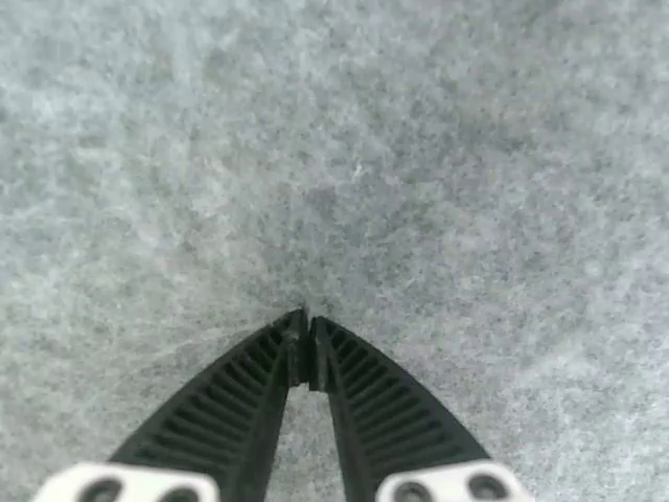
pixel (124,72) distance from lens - 109 millimetres
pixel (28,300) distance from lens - 121 millimetres
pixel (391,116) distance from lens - 113 millimetres
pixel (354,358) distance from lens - 107 millimetres
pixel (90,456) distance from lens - 128 millimetres
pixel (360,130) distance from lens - 114 millimetres
